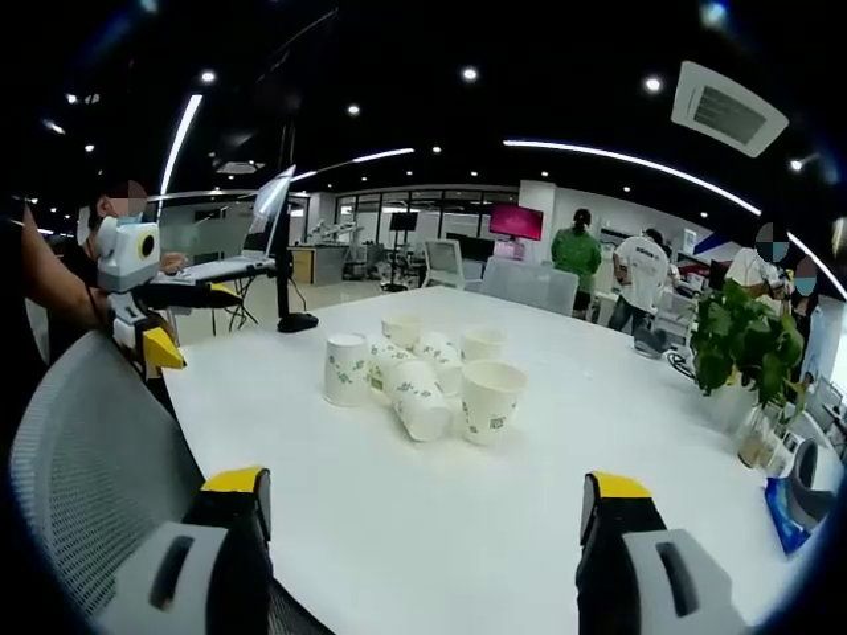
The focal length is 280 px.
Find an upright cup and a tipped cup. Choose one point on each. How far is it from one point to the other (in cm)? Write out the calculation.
Upright cup: at (492, 400), depth: about 27.7 cm
Tipped cup: at (421, 404), depth: about 29.3 cm
Difference in the image plane: about 7.4 cm
Depth difference = 29.3 - 27.7 = 1.6 cm
Total distance = sqrt(difference in the image plane^2 + depth difference^2) = sqrt(7.4^2 + 1.6^2) = 7.6 cm
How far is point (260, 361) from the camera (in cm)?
44.1
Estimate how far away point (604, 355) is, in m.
0.673
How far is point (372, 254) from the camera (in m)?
5.510
